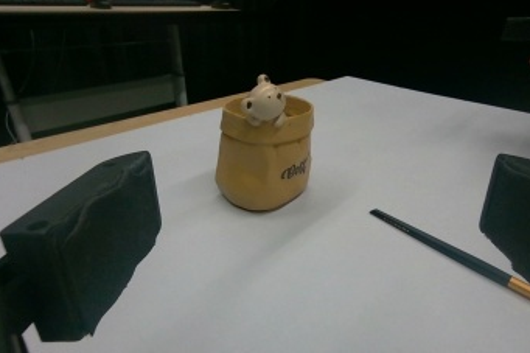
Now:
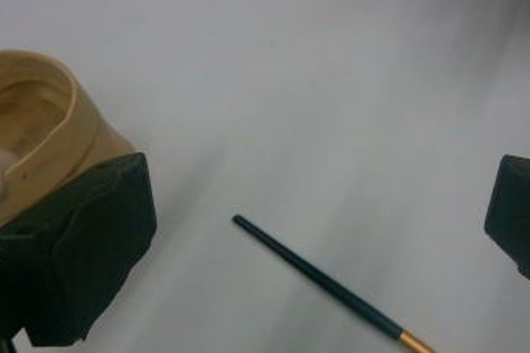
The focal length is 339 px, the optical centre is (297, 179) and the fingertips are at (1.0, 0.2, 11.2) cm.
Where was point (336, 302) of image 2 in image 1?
[450, 260]
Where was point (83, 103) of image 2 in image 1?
[311, 115]
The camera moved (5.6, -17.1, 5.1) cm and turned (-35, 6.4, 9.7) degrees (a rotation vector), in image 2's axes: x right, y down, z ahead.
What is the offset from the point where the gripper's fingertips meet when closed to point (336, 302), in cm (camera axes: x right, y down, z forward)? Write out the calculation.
In image 1: (450, 260)
Lens distortion: small
Without the rotation = (450, 260) rotated by (35, -6.4, -9.7) degrees = (407, 21)
Disparity in y = 21 - 302 = -281 px
Pixels from centre = 21 - 179 = -158 px
Depth = (focal length · move down - pixels from centre · move ahead) / disparity = (339 · (-17.1) - (-158) · 5.1) / (-281) = (-5796.9 - (-805.8)) / (-281) = -4991.1 / (-281) = 17.8 cm
Right of the camera = (x - centre x) · depth / focal length = (336 - 297) · 17.8 / 339 = 2.0 cm
Down from the camera = (y - centre y) · depth / focal length = (302 - 179) · 17.8 / 339 = 6.5 cm
Offset = (right, down, depth) - fingertips = (2.0, 6.5, 17.8) - (1.0, 0.2, 11.2) = (1.0, 6.3, 6.6) cm
If I closed now, would that point be between the fingertips? no
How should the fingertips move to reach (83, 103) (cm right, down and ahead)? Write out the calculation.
In image 1: (311, 115)
Lens distortion: small
Without the rotation = (311, 115) rotated by (35, -6.4, -9.7) degrees = (231, -167)
Disparity in y = -167 - 103 = -270 px
Pixels from centre = -167 - 179 = -346 px
Depth = (focal length · move down - pixels from centre · move ahead) / disparity = (339 · (-17.1) - (-346) · 5.1) / (-270) = (-5796.9 - (-1764.6)) / (-270) = -4032.3 / (-270) = 14.9 cm
Right of the camera = (x - centre x) · depth / focal length = (83 - 297) · 14.9 / 339 = -9.4 cm
Down from the camera = (y - centre y) · depth / focal length = (103 - 179) · 14.9 / 339 = -3.3 cm
Offset = (right, down, depth) - fingertips = (-9.4, -3.3, 14.9) - (1.0, 0.2, 11.2) = (-10.4, -3.5, 3.7) cm
If I closed now, would that point be between the fingertips? no
